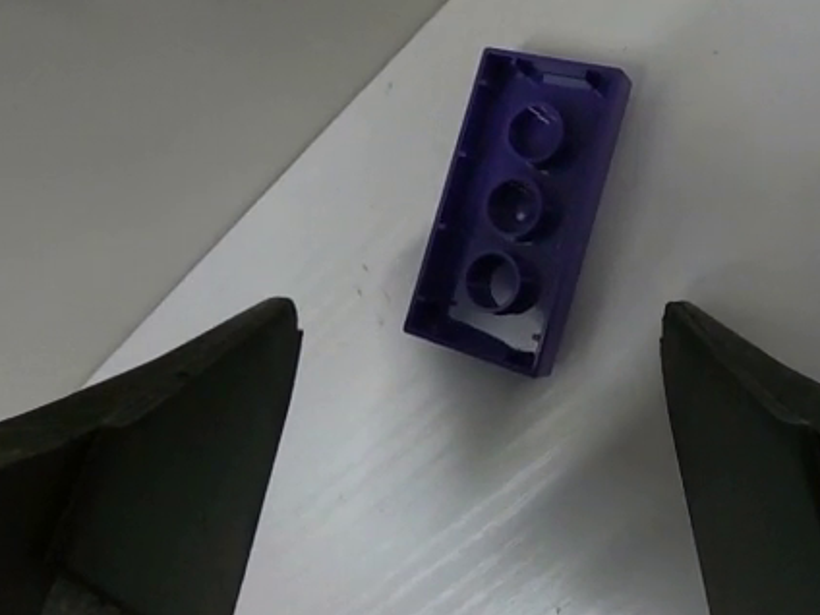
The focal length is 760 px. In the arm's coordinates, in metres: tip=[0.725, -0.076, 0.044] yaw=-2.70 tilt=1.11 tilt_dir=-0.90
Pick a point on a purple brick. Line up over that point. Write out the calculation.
Purple brick: at (519, 209)
Going straight down, the gripper lands at: (504, 324)
Gap right in the image ≈ 0.006 m
Gap up in the image ≈ 0.024 m
Image right, in the arm's axes = (cos(yaw), sin(yaw)) = (cos(-2.70), sin(-2.70)) = (-0.904, -0.427)
Image up, in the arm's axes = (-sin(yaw), cos(yaw)) = (0.427, -0.904)
Move = gap right · image right + gap up · image up = 0.006 · (-0.904, -0.427) + 0.024 · (0.427, -0.904) = (0.005, -0.024) m
New position = tip + move = (0.725, -0.076) + (0.005, -0.024) = (0.730, -0.100) m
Distance to move = √(0.005² + (-0.024)²) = 0.025 m
Lined up before moving (within 0.02 m)? 0.025 ≥ 0.02, so no
